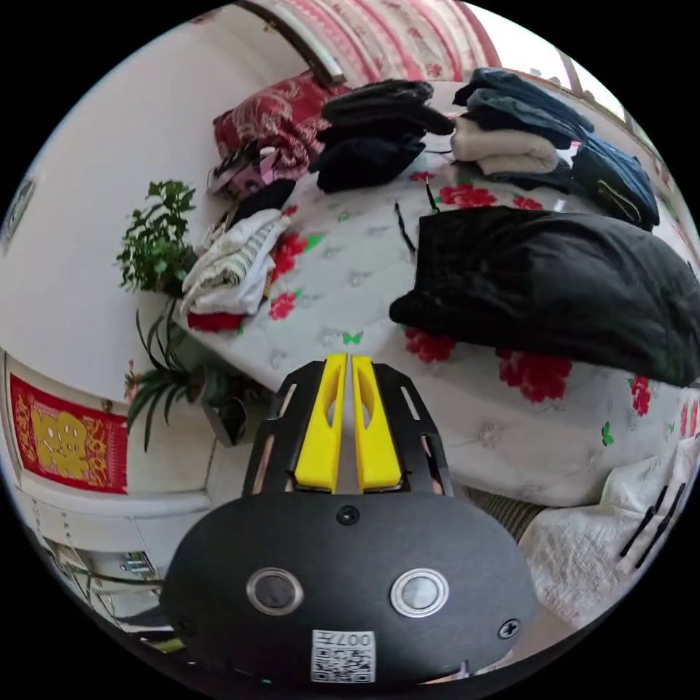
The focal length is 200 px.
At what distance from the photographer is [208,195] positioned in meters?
0.78

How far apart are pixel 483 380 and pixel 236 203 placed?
4.518ft

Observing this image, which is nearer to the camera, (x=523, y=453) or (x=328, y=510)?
(x=328, y=510)

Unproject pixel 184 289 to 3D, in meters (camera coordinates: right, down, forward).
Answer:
(-0.446, -0.175, 0.424)

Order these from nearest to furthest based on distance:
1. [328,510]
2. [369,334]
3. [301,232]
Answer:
[328,510] < [369,334] < [301,232]

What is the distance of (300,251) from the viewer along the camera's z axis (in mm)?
498

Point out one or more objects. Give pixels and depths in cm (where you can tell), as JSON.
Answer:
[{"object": "black long pants", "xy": [554, 281]}, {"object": "bed", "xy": [510, 445], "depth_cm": 20.9}, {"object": "potted plant", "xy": [157, 237]}]

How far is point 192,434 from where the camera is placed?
1.26 metres

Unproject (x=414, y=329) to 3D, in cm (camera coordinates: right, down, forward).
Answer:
(9.9, -4.0, 31.4)

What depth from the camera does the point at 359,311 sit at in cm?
36.3

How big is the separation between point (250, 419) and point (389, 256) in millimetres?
1031

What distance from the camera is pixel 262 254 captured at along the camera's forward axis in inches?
16.58

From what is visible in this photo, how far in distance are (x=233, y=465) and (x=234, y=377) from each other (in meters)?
0.79

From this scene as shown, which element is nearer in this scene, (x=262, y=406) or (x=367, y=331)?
(x=367, y=331)

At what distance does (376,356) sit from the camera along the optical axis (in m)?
0.32

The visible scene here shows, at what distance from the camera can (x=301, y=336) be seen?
391 mm

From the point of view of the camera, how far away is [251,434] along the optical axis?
0.99m

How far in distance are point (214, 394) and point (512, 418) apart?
4.063 ft
